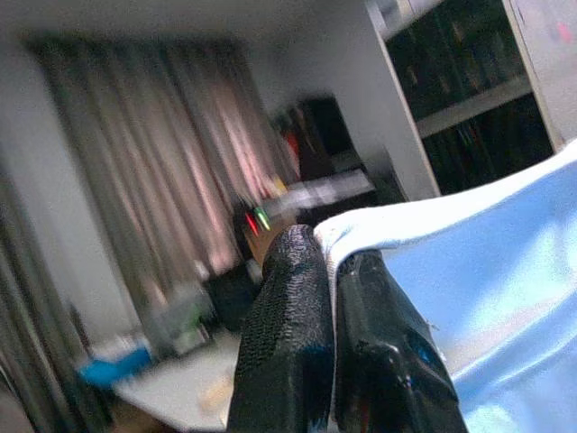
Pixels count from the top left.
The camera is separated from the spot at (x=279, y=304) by 2.6 inches.
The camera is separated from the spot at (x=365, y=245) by 3.2 inches.
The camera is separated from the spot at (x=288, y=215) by 35.1 inches.
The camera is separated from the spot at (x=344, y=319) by 2.5 inches.
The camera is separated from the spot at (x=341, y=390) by 2.5 inches.
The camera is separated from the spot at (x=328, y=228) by 3.5 inches.
